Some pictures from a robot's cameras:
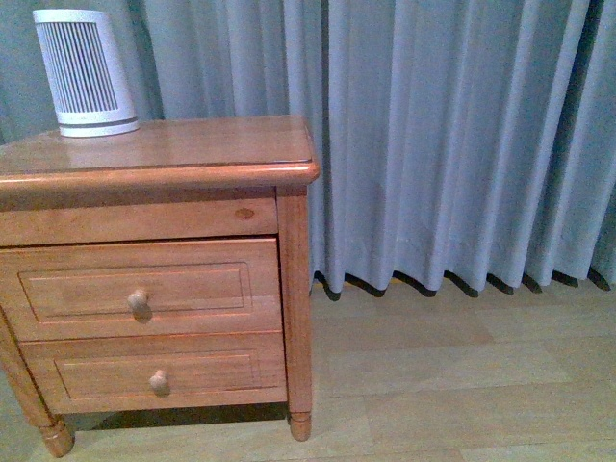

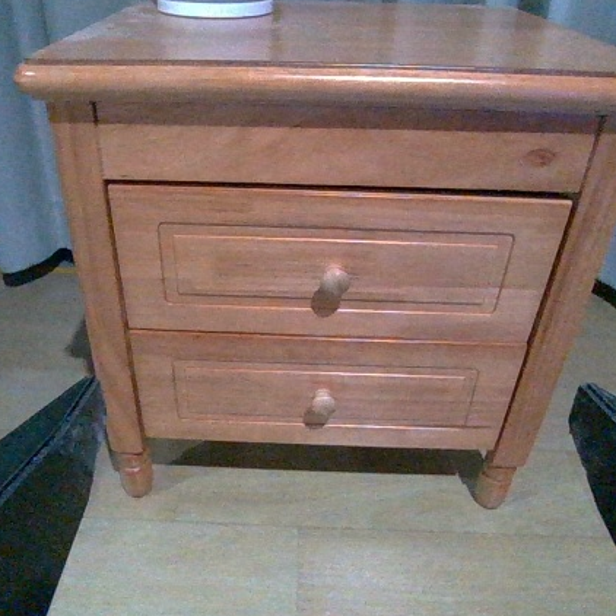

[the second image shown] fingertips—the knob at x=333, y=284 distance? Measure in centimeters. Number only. 39.0
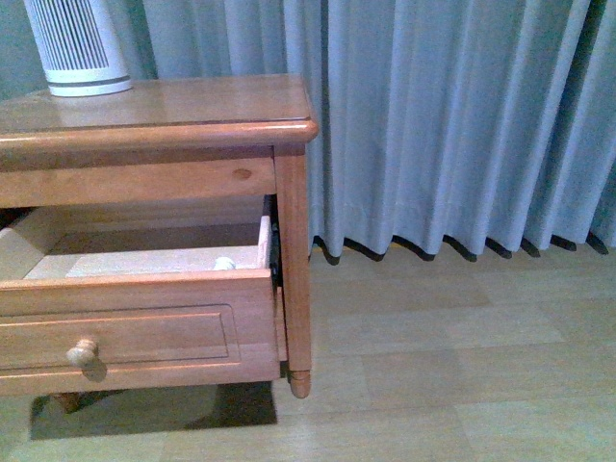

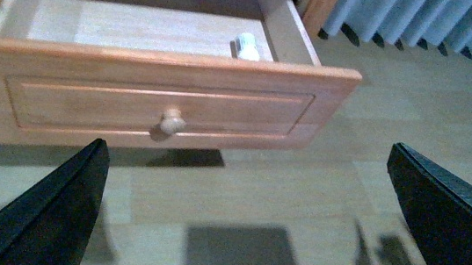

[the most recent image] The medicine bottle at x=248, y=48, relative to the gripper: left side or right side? right
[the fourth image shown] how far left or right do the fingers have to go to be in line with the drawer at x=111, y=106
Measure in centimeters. left by 9.9
